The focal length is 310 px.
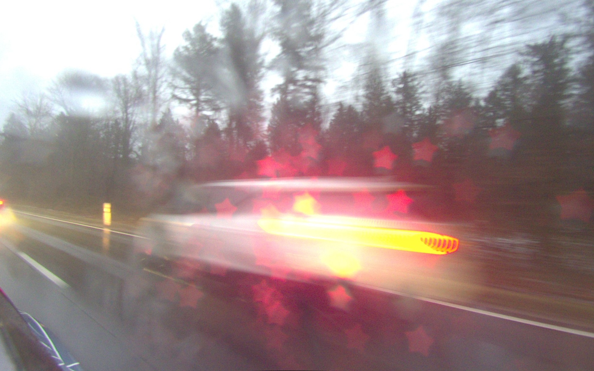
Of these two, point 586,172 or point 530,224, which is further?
point 586,172

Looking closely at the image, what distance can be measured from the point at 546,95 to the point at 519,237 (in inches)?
402

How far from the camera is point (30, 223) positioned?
1556 centimetres

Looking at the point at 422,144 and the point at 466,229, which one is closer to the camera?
the point at 466,229

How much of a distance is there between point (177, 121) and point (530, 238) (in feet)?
116

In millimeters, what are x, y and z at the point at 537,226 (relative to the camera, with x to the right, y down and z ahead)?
(1704, 283, 2146)

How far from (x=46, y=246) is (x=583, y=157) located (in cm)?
1627

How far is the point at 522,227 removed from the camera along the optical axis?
7.08 feet

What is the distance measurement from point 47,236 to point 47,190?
133 feet

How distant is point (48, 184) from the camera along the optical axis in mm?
42627

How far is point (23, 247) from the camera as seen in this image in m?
8.27

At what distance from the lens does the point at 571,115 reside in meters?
8.48

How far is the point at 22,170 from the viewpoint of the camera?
187 ft

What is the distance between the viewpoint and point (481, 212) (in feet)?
7.63

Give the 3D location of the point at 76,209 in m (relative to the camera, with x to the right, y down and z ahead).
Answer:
(-22.87, 2.58, 32.74)

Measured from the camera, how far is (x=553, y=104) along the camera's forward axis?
937cm

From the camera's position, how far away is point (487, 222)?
7.48 feet

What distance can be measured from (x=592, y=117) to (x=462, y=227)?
974cm

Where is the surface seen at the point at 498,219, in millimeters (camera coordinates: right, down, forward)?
(1492, 247, 2236)

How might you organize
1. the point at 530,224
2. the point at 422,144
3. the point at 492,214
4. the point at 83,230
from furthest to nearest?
the point at 83,230, the point at 422,144, the point at 492,214, the point at 530,224

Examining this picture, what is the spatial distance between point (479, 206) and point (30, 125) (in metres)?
78.3

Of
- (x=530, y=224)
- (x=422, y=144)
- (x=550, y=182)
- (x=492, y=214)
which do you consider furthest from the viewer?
(x=550, y=182)

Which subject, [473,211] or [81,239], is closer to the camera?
[473,211]
